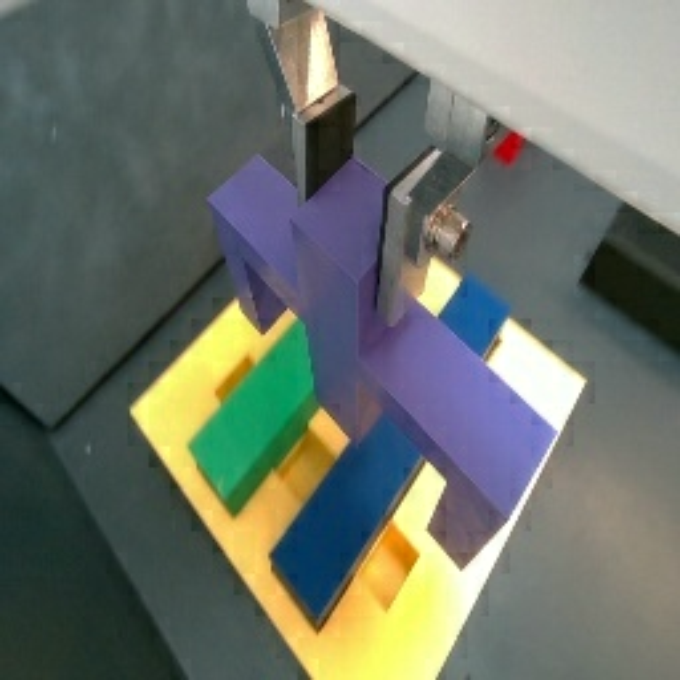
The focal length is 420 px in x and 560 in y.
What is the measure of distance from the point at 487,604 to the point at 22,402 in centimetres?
37.1

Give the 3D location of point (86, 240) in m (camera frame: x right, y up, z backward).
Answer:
(-0.206, 0.064, -0.346)

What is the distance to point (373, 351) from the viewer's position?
0.161 meters

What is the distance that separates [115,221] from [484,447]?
13.32 inches

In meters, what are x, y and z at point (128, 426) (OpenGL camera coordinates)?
(-0.170, -0.052, -0.346)

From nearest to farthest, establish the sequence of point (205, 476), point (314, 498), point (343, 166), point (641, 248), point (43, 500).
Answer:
point (343, 166)
point (314, 498)
point (205, 476)
point (43, 500)
point (641, 248)

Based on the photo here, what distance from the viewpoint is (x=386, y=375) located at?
6.18 inches

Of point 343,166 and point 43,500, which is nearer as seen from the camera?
point 343,166

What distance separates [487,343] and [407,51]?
225 millimetres

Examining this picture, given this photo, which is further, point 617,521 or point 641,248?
point 641,248

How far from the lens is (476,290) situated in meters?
0.297

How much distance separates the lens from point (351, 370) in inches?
6.73

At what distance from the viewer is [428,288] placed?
0.332m

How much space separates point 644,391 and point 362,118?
1.167 feet

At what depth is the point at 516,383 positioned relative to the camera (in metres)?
0.296

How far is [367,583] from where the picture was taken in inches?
10.48

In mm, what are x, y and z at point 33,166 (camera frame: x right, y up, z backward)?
(-235, 104, -324)

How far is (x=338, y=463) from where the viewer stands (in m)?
0.245

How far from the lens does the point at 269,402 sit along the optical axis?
0.263 meters

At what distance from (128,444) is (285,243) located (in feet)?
0.766

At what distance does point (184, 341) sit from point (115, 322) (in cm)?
5.9

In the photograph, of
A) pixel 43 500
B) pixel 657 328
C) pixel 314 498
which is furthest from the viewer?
pixel 657 328

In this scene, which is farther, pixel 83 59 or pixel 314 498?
pixel 83 59
